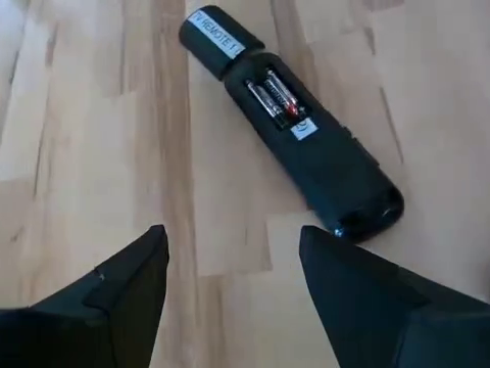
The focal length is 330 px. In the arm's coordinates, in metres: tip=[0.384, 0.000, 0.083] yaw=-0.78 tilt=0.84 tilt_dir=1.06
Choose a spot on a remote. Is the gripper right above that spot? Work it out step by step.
Remote: pixel (305, 169)
Going straight down, the gripper lands at: (270, 283)
Gap right in the image ≈ 0.027 m
Gap up in the image ≈ 0.056 m
Image right, in the arm's axes = (cos(yaw), sin(yaw)) = (cos(-0.78), sin(-0.78)) = (0.711, -0.703)
Image up, in the arm's axes = (-sin(yaw), cos(yaw)) = (0.703, 0.711)
Move = gap right × image right + gap up × image up = 0.027 × (0.711, -0.703) + 0.056 × (0.703, 0.711) = (0.059, 0.021) m
Goal = tip + move = (0.384, 0.000) + (0.059, 0.021) = (0.443, 0.021) m
Distance to move = √(0.059² + 0.021²) = 0.063 m
Lined up (within 0.02 m)? 0.063 ≥ 0.02, so no
